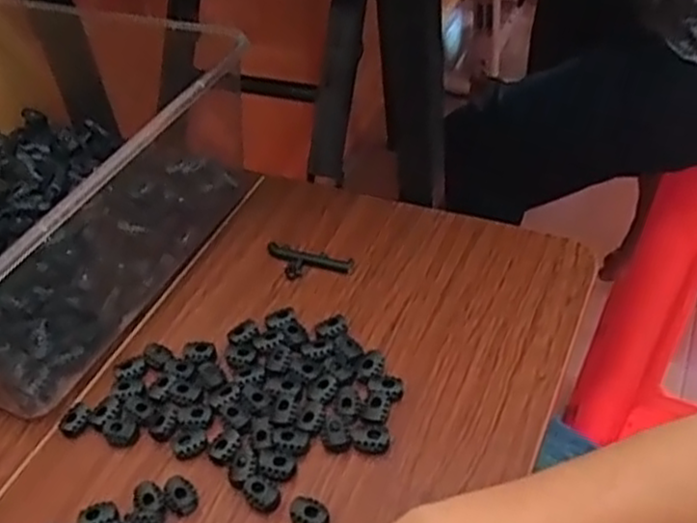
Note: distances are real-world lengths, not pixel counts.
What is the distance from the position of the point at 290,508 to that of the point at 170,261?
0.212 m

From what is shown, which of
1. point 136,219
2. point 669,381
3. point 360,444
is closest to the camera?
point 360,444

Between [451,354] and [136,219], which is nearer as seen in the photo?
[451,354]

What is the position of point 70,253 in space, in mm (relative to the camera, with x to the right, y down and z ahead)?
(-199, -6, 536)

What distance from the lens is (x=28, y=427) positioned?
0.482m

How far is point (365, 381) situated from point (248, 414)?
77 mm

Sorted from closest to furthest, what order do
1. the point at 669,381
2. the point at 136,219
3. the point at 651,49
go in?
the point at 136,219 → the point at 651,49 → the point at 669,381

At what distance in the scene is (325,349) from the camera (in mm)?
502

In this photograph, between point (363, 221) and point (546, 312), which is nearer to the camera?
point (546, 312)

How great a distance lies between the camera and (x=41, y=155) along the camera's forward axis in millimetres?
631

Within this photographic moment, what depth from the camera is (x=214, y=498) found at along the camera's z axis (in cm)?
43.8

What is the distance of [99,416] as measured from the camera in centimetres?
47.6

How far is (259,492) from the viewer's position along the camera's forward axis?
431 mm

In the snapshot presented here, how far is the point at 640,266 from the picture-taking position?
32.54 inches

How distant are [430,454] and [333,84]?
12.59 inches

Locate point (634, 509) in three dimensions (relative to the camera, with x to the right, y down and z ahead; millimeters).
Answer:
(122, 106, 331)

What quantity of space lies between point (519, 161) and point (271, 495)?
509 millimetres

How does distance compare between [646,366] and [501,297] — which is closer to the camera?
[501,297]

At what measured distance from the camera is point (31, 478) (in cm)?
46.0

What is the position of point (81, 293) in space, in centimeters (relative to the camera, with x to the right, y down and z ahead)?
(-18.6, 2.3, 52.3)

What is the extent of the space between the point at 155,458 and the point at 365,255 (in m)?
0.213

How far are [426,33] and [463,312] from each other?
0.623ft

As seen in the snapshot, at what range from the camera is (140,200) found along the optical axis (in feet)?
1.934
